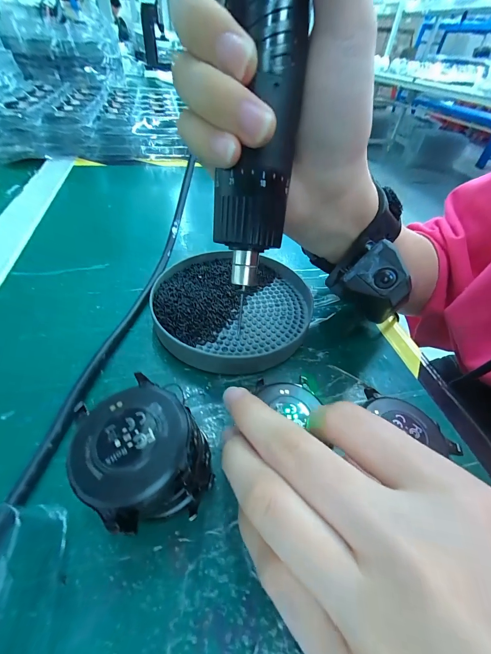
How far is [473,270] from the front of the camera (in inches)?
8.92

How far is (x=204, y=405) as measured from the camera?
0.16 metres

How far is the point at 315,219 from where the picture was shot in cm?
14.5

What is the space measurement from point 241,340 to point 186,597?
0.408 ft

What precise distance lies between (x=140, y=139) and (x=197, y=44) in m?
0.40

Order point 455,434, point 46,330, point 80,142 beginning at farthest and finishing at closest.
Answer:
point 80,142
point 46,330
point 455,434

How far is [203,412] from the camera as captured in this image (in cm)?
15.4

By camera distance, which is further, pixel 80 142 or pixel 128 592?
pixel 80 142

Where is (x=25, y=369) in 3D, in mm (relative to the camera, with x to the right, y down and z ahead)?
(-132, 26, 165)

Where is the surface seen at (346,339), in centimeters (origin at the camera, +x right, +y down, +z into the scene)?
(7.4, 0.9, 20.3)

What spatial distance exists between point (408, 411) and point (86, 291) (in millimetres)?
236

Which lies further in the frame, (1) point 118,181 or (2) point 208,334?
(1) point 118,181

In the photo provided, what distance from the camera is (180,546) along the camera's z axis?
113mm

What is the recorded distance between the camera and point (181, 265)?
22.3 centimetres

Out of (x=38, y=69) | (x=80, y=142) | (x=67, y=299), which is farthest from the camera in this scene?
(x=38, y=69)

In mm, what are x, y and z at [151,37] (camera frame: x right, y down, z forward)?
(-449, -1386, 1312)

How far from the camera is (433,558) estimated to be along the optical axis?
6.4 cm

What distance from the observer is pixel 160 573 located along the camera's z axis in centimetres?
10.7

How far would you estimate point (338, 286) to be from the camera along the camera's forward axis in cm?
17.6

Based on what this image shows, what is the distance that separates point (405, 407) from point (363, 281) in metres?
0.07

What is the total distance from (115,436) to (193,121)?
127mm

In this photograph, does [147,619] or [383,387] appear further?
[383,387]

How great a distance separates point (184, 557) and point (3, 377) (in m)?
0.14
